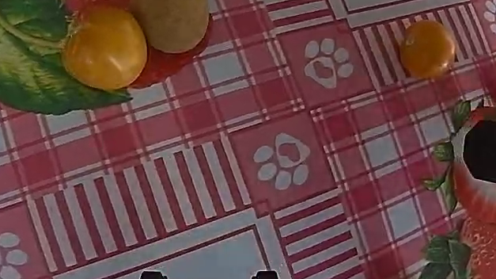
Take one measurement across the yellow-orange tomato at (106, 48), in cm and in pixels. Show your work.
Real span ≈ 2.5 cm
Endpoints: (93, 87), (120, 8)
Span in pixels = √((120 - 93)² + (87 - 8)²) = 83 px
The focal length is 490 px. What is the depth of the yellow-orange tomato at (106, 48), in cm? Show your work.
Distance from the camera = focal length · real span / span in pixels = 490 · 2.5 / 83 = 14.8 cm
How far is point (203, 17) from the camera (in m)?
0.152
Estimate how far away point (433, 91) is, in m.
0.175
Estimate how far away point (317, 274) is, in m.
0.154
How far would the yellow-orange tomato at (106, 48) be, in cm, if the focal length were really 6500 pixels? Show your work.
Distance from the camera = focal length · real span / span in pixels = 6500 · 2.5 / 83 = 195.8 cm
